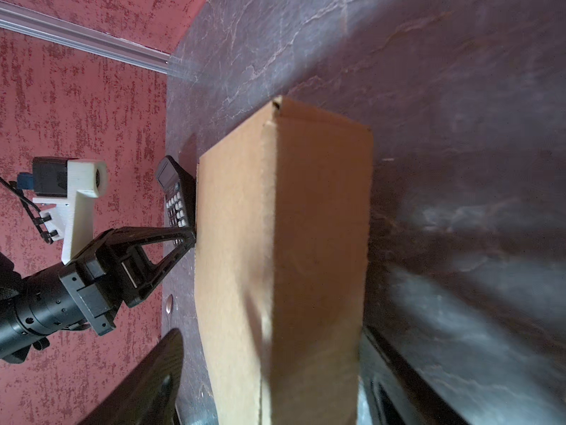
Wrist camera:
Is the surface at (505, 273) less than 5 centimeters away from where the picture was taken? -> No
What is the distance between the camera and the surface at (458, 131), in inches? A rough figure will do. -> ~4 inches
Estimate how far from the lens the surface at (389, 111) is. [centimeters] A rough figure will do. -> ~12 centimeters
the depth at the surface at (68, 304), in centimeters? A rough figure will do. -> ~20 centimeters
